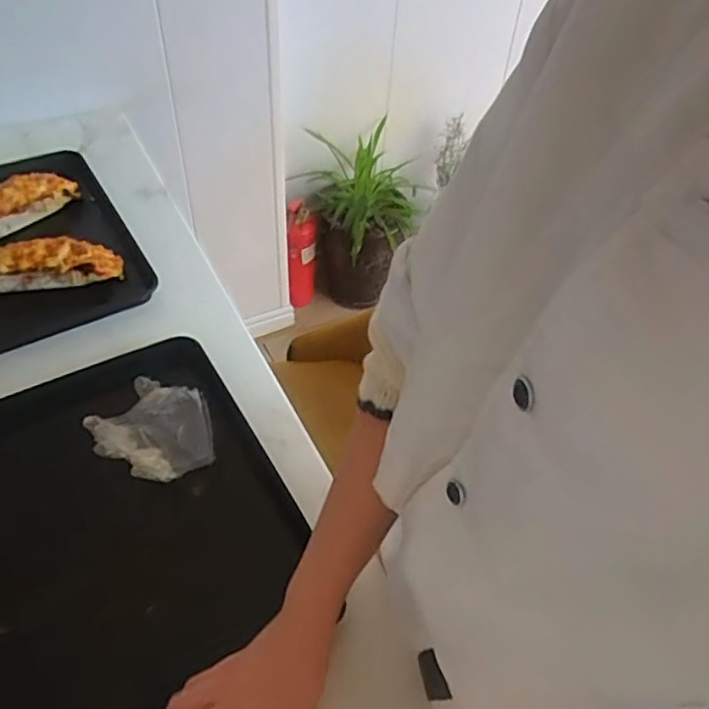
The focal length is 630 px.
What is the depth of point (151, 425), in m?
0.667
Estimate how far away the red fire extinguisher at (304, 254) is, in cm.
180.4
